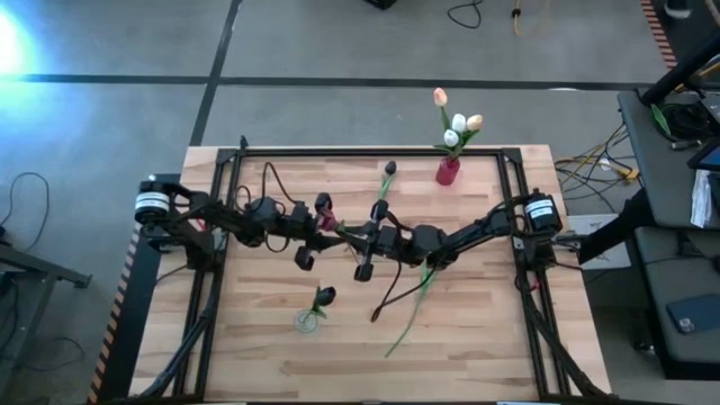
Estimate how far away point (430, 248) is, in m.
0.741
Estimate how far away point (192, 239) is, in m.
0.844
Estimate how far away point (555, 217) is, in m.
0.681
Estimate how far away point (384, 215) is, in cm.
81.2
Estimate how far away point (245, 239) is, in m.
0.861
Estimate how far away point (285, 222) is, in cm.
85.9
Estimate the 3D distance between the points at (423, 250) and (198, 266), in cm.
59.5
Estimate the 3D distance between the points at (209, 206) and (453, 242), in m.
0.528
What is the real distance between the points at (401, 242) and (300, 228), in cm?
22.8
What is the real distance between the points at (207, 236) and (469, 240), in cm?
63.9
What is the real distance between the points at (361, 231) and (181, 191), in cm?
38.6
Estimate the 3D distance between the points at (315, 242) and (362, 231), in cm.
11.4
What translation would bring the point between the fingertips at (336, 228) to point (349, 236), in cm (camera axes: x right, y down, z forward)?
2.8, 1.7, -0.7
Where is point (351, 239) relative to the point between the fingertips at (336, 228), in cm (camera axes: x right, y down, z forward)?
3.3, 2.2, -0.9
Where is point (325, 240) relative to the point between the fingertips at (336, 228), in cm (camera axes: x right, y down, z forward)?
-2.8, 2.8, 2.4
